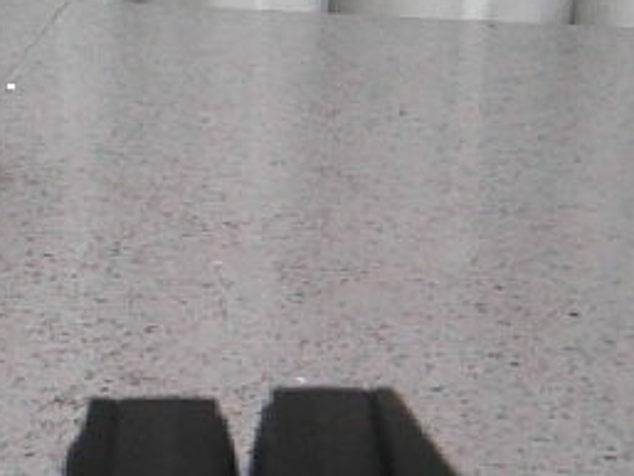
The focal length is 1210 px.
What's the camera depth reading for the surface at (378,277)? Say it as you would aloud. Forty-two centimetres.
The surface at (13,77): how much farther than the surface at (178,373)? Say it as you would aloud. Twenty-six centimetres.
If you measured from the camera, how much farther would the surface at (613,383) be than the surface at (262,437)? Say it as you would aloud. Twenty-six centimetres.
Give me the range from the camera to the surface at (598,25). Say it as you would aloud. Eighty-one centimetres.
